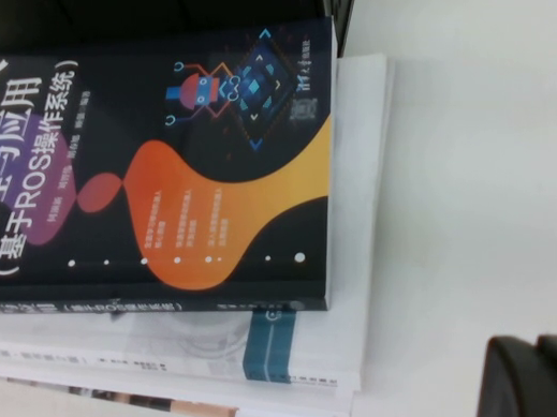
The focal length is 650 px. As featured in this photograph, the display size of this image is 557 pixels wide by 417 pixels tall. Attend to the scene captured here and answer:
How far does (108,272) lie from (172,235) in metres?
0.04

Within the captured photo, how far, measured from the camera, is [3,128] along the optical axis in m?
0.38

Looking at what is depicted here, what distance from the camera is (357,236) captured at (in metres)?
0.32

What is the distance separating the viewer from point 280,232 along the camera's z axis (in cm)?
31.0

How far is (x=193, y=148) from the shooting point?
346 millimetres

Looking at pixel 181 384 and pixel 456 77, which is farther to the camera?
pixel 456 77

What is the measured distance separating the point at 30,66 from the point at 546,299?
32.6cm

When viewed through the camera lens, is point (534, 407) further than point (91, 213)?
No

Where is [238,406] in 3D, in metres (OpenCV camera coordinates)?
(-0.019, 0.093, 0.306)

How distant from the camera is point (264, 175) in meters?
0.33

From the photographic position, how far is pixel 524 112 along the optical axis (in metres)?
0.39

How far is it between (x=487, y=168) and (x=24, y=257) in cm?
25.5

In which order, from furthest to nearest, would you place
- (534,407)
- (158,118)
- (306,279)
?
(158,118) > (306,279) > (534,407)

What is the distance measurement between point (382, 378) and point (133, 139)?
0.18 metres

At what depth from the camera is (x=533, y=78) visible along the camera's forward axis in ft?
1.30

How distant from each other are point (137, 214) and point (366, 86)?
14.9 centimetres

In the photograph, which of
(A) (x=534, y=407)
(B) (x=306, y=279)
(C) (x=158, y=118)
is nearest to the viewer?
(A) (x=534, y=407)

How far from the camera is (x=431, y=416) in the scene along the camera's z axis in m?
0.31

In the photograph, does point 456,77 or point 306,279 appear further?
point 456,77

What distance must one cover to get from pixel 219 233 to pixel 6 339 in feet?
0.38

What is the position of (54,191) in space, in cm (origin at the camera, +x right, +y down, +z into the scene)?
(-12.0, -0.9, 34.8)

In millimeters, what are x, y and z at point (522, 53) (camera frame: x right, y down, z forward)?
(150, -96, 408)

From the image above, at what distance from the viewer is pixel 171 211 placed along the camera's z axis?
1.071 feet
